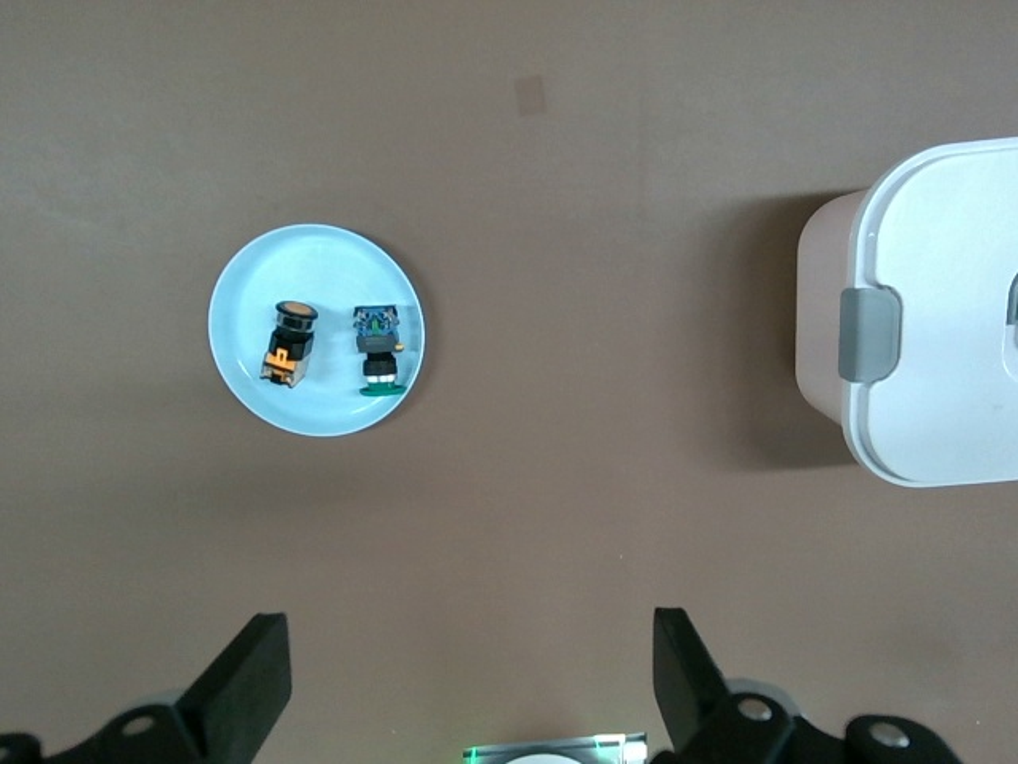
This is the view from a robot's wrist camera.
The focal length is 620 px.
Operator: Which would you need a bigger bag to carry, the orange switch at pixel <290, 339> or the smooth light blue plate at pixel <253, 287>? Return JSON.
Robot: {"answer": "the smooth light blue plate"}
Operator: Which direction, left or right, would you tug the orange switch at pixel <290, 339> to get it nearer the middle of the image? Return JSON.
Robot: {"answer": "right"}
